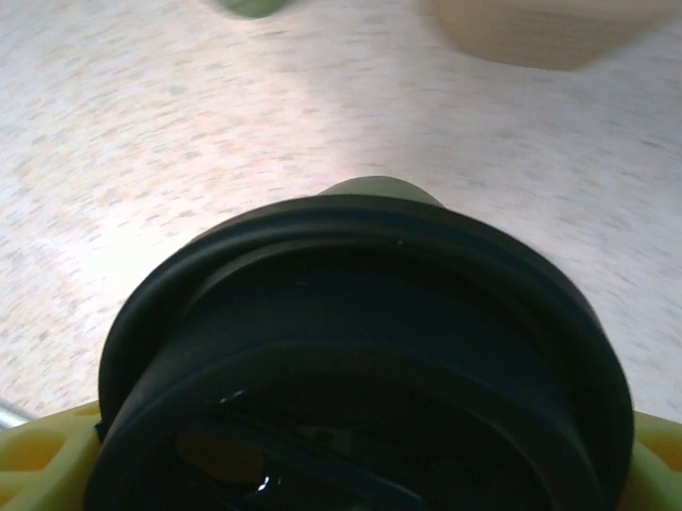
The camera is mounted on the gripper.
what is distance of the surface at column 180, row 56 to the camera

0.247m.

Tell me how far into the scene the surface at column 33, row 151 sits, measured from the camera.

0.263m.

is the surface at column 109, row 406 closer than 0.2m to the camera

Yes.

Camera-to-surface at column 451, row 48 range?

0.238m.

Let me know whether the surface at column 96, row 249 is farther from the camera than 0.2m.

Yes.

Depth difference? the surface at column 79, row 389 vs. the surface at column 367, row 62.

0.051m.

